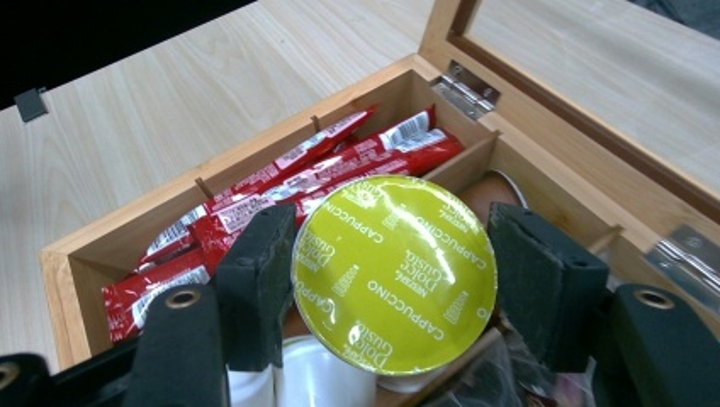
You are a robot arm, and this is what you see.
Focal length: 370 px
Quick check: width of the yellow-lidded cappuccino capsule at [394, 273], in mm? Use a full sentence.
The width of the yellow-lidded cappuccino capsule at [394, 273] is 47 mm.
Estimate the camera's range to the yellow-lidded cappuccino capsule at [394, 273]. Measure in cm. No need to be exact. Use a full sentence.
In camera coordinates, the yellow-lidded cappuccino capsule at [394, 273] has a depth of 8 cm.
